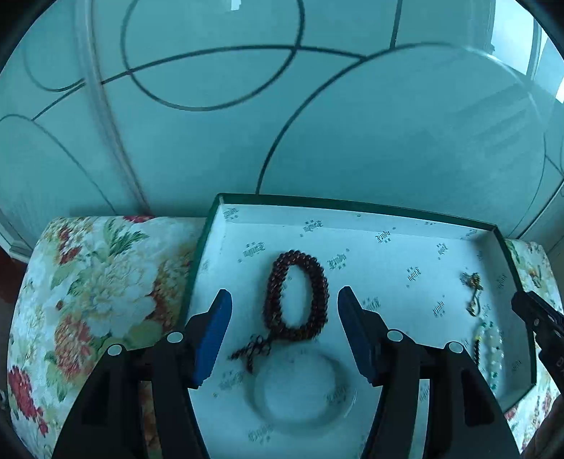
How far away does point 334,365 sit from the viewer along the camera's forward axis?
13.1 cm

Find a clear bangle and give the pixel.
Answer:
[301,390]

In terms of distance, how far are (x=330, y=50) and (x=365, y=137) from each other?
0.282 ft

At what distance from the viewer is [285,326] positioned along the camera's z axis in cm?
14.4

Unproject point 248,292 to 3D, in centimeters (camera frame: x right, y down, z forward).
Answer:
(-2.6, 4.8, 16.5)

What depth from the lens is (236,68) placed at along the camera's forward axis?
0.442 feet

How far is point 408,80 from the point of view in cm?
12.9

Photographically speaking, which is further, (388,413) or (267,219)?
(267,219)

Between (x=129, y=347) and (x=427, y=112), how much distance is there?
0.32m

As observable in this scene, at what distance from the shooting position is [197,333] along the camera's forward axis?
7.7cm

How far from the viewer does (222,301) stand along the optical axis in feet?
0.34

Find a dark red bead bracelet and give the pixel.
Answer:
[296, 296]

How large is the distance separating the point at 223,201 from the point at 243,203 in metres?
0.02

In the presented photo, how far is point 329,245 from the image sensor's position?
7.65 inches

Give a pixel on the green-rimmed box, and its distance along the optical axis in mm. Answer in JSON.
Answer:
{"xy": [355, 206], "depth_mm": 188}

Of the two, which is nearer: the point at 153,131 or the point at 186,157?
the point at 153,131

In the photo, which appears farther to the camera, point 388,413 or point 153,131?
point 153,131

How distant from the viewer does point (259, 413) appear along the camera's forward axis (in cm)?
10.8

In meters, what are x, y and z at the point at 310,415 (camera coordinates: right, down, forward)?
(0.019, 0.123, 0.107)

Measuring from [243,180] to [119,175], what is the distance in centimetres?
15.9
